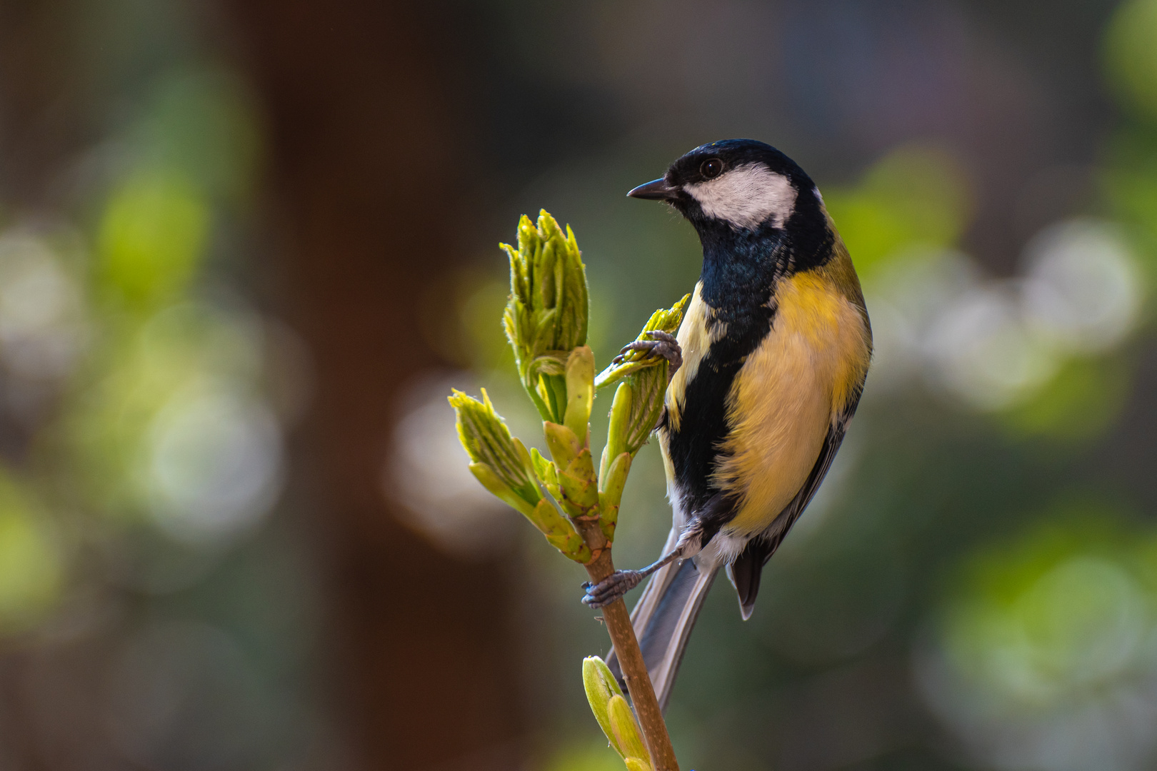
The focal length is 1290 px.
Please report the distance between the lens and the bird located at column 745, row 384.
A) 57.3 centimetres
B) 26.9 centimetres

B

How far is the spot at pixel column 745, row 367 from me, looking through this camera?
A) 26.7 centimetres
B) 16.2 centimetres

A

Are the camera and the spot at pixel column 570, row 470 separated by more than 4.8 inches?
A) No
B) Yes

B

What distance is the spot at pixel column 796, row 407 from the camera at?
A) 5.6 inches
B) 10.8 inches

B

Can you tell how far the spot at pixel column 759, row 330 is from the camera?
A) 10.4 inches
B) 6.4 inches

A

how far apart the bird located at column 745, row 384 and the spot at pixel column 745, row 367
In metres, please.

0.004 metres

